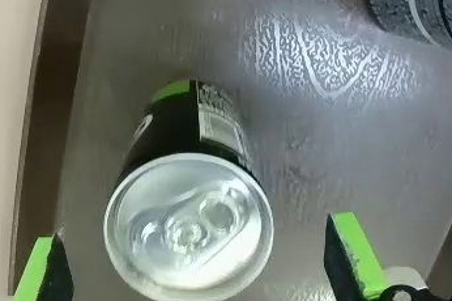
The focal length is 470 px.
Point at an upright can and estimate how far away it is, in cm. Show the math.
Location: (188, 228)
Opposite edges: (103, 226), (252, 172)
Apparent size = √((252 − 103)² + (226 − 172)²) = 158 px
True size ≈ 4.8 cm
Depth = focal length × true size / apparent size = 470 × 4.8 / 158 = 14.3 cm
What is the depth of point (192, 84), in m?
0.23
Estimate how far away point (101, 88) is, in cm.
25.0
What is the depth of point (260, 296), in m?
0.28
